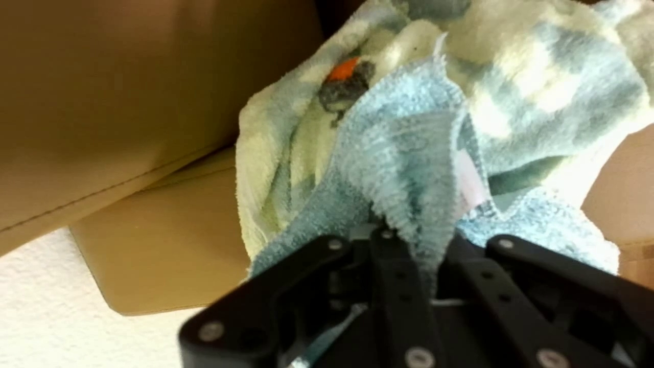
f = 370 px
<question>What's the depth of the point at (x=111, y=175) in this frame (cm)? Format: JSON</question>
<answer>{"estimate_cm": 17.7}</answer>
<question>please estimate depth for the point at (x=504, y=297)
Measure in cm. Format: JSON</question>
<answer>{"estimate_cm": 9.0}</answer>
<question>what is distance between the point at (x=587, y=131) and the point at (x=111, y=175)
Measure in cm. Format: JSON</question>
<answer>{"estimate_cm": 21.5}</answer>
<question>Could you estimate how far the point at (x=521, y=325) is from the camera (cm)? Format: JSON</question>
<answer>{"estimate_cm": 7.8}</answer>
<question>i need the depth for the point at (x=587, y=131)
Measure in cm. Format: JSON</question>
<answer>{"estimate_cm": 16.1}</answer>
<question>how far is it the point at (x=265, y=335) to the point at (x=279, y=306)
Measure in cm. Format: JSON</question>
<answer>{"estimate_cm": 1.0}</answer>
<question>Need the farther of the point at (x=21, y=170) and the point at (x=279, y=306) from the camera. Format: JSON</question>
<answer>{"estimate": "point at (x=21, y=170)"}</answer>
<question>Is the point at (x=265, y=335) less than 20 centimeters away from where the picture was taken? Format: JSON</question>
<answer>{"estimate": true}</answer>
